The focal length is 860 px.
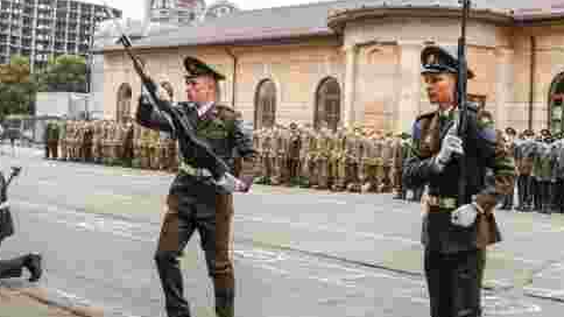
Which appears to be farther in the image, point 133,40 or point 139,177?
point 133,40

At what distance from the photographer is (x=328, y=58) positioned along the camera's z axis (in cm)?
3660

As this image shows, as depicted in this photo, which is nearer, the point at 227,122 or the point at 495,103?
the point at 227,122

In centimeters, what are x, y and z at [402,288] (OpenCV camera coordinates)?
(128, 138, 898)

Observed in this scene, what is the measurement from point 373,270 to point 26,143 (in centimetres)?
6485

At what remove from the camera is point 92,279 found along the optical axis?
930cm

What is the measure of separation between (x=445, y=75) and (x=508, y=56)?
2616 cm

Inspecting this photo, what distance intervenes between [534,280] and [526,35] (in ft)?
71.9

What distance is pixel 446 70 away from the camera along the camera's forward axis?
16.7 feet

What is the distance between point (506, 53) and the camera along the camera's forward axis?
2996 centimetres

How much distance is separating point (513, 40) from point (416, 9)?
4075 millimetres

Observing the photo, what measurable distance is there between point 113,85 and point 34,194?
3058 cm

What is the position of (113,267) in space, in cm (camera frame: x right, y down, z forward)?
(-190, 125, 1011)

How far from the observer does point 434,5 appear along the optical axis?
28.5 metres

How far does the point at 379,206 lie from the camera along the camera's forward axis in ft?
65.6

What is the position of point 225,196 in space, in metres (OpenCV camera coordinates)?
(-0.44, 0.30, 6.87)

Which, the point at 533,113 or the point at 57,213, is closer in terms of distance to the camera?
the point at 57,213

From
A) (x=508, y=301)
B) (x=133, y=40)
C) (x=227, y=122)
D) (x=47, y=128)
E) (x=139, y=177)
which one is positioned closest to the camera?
(x=227, y=122)

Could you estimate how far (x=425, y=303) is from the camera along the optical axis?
8147 mm

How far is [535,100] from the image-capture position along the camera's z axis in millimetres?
29666

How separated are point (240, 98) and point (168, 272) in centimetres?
3517

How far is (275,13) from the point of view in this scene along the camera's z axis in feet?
152

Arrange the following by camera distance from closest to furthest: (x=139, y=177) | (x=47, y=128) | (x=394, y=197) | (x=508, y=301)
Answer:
1. (x=508, y=301)
2. (x=394, y=197)
3. (x=139, y=177)
4. (x=47, y=128)
